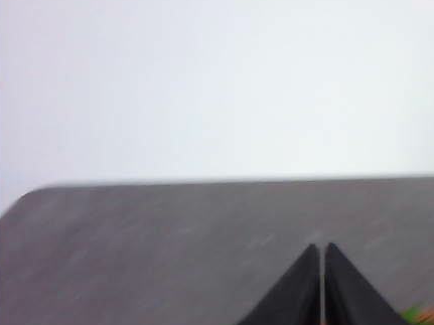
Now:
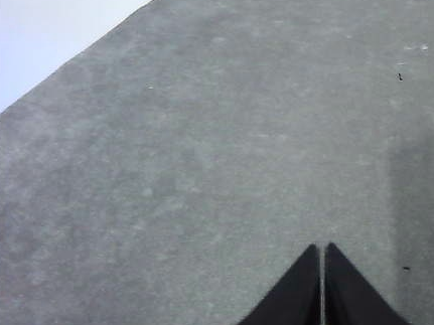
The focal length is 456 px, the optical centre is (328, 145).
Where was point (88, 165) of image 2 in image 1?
out of view
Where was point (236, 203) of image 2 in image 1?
out of view
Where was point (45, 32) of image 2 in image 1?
out of view
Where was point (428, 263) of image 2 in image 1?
out of view
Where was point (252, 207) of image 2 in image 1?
out of view
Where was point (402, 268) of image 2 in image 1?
out of view
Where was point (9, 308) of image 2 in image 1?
out of view
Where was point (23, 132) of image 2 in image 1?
out of view
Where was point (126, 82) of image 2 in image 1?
out of view
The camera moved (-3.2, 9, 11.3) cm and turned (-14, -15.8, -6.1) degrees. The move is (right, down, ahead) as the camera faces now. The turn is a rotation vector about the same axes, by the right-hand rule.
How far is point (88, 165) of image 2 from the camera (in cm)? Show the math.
Same point in image 1: out of view, so can't triangulate
Depth by eye ≈ 34.2 cm
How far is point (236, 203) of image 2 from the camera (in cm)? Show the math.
Same point in image 1: out of view, so can't triangulate
Depth by eye ≈ 31.1 cm
